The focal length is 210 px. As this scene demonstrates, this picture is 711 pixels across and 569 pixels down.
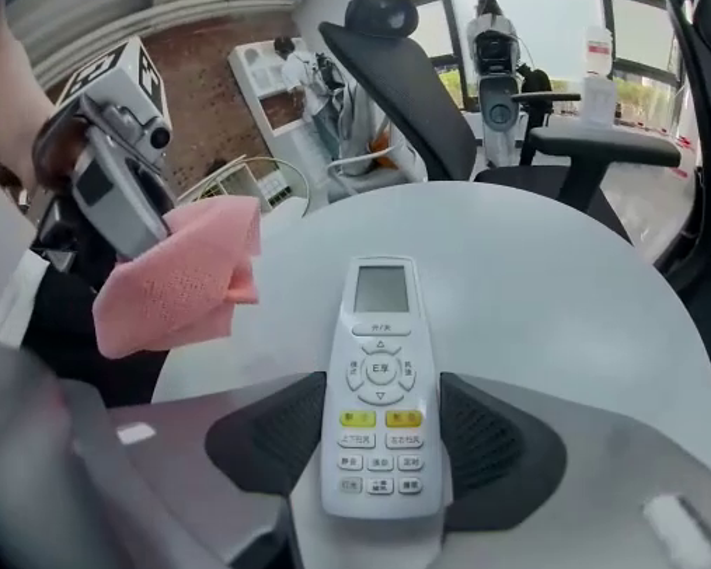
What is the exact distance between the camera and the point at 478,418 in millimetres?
60

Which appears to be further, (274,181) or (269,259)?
(274,181)

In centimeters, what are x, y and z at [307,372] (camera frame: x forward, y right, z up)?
(14.1, -3.4, -6.0)

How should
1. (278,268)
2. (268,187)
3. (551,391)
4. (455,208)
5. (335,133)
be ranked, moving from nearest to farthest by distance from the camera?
(551,391) < (455,208) < (278,268) < (335,133) < (268,187)

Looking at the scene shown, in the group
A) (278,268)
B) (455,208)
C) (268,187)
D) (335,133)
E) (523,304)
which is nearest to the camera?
(523,304)

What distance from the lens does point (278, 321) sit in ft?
0.604

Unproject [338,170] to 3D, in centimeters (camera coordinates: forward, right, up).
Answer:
(93.5, -9.2, 54.4)

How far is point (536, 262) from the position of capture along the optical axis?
0.124 m

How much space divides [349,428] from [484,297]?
11.3cm

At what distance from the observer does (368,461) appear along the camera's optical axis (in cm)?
7.4

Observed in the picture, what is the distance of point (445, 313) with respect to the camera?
0.132 metres

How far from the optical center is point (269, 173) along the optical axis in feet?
8.162

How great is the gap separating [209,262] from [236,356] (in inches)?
4.59

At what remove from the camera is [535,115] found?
430 mm

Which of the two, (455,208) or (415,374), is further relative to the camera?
(455,208)

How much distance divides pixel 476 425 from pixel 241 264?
127 millimetres

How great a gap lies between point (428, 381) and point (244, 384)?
138mm

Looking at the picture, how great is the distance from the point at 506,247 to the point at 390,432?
156mm

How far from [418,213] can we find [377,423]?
0.653 feet

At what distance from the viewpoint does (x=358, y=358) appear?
10.2 centimetres

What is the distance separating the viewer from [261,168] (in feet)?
7.885

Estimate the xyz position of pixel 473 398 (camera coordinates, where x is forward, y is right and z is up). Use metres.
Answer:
(0.064, 0.041, -0.042)

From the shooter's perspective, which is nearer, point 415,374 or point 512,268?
point 415,374
